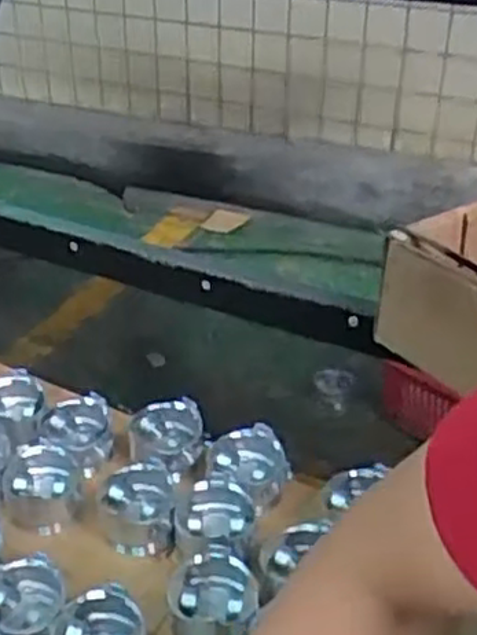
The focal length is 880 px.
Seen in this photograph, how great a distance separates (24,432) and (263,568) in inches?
11.21

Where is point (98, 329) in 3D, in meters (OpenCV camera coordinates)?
(-0.282, 0.024, 1.751)

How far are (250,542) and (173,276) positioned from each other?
245mm

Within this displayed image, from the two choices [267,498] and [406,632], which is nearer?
[406,632]

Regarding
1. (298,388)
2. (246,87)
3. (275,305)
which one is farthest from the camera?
(246,87)

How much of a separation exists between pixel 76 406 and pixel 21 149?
1980 mm

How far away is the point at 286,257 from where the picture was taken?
2.078m

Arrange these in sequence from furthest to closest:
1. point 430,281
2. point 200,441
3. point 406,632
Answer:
point 200,441
point 430,281
point 406,632

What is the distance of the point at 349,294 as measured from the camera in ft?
6.570

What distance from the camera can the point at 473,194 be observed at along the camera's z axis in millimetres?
2135

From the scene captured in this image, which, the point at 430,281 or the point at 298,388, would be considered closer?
the point at 430,281

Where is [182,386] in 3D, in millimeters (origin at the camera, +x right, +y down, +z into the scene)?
(-110, 135, 1699)

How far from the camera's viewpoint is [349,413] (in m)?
1.635

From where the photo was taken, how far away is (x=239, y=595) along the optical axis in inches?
27.74

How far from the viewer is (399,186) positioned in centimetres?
217.3

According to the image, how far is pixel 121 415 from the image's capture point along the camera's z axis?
2.967ft

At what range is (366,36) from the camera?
7.699 feet

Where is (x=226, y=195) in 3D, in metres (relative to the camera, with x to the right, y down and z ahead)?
(-0.036, -0.321, 2.362)

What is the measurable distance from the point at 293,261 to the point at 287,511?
1.294 metres

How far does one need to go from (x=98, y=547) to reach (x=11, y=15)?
2118 millimetres

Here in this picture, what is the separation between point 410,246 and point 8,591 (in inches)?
16.30

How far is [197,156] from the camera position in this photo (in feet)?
8.119
